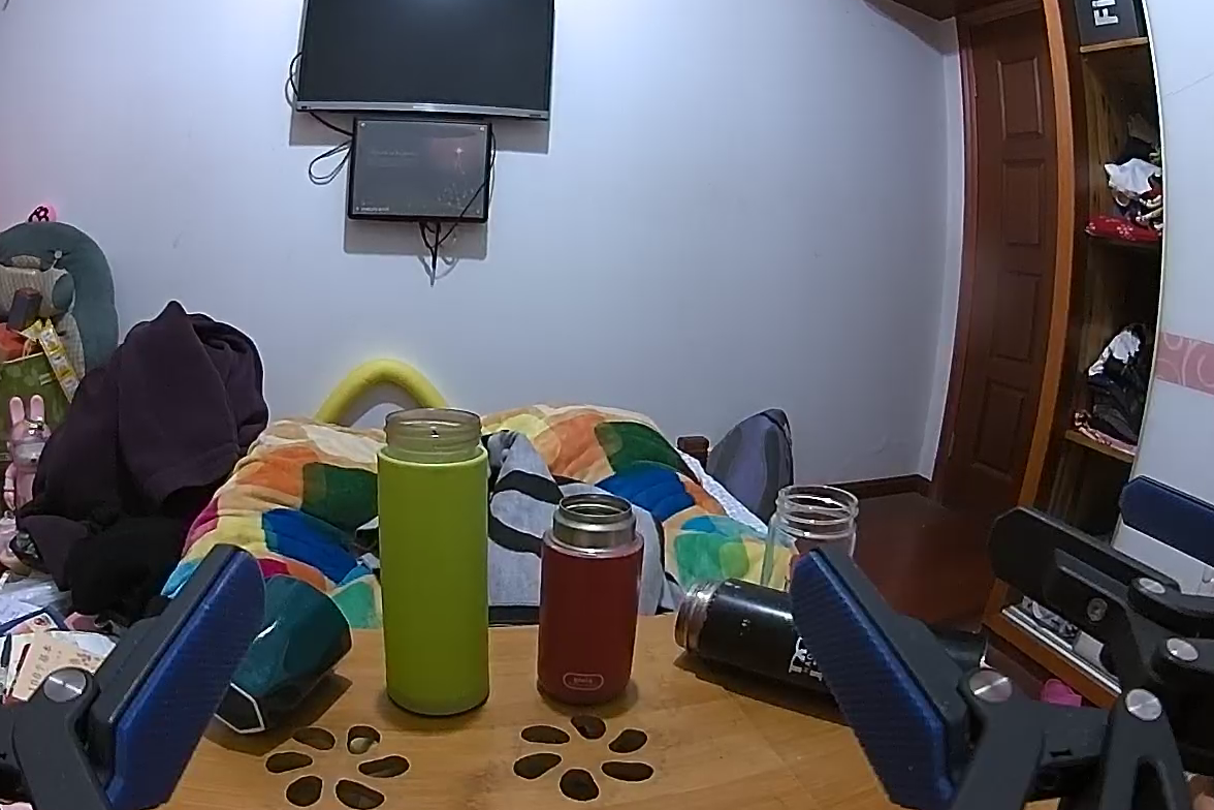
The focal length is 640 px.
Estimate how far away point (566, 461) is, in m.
1.07
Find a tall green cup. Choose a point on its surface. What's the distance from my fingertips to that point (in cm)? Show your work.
Where the fingertips would meet: at (529, 535), depth ≈ 13.1 cm
Tall green cup: at (434, 464), depth ≈ 32.4 cm
Ahead = object depth - fingertip depth = 32.4 - 13.1 = 19.3 cm
Right of the fingertips ≈ -5.0 cm
Down from the fingertips ≈ 1.4 cm
Total distance = √(ahead² + right² + down²) = √(19.3² + (-5.0)² + 1.4²) = 20.0 cm
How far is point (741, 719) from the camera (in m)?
0.33
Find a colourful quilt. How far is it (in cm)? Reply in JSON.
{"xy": [296, 501], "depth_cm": 84.1}
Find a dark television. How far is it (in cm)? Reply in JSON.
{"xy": [387, 39], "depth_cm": 162.8}
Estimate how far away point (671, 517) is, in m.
0.90
